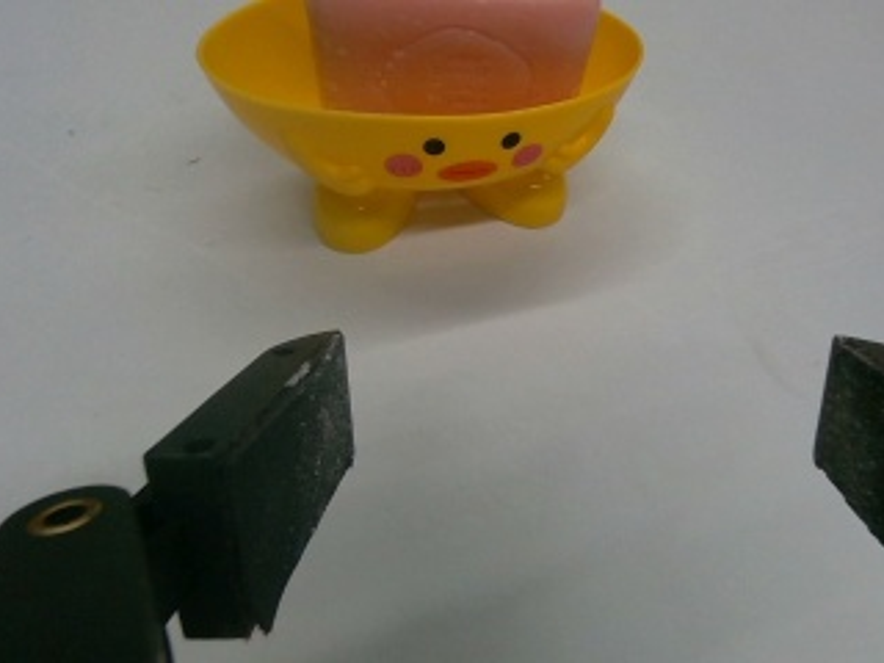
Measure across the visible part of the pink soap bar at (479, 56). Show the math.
Physical span ~ 7.4 cm
Edges: (316, 56), (587, 56)
Span in pixels = 587 - 316 = 271 px
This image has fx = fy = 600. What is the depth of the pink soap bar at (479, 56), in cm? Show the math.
Distance from the camera = focal length * physical span / span in pixels = 600 * 7.4 / 271 = 16.4 cm
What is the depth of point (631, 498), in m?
0.16
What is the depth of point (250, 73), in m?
0.17
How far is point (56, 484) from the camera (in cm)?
14.2
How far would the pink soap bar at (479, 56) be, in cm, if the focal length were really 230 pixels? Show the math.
Distance from the camera = focal length * physical span / span in pixels = 230 * 7.4 / 271 = 6.3 cm
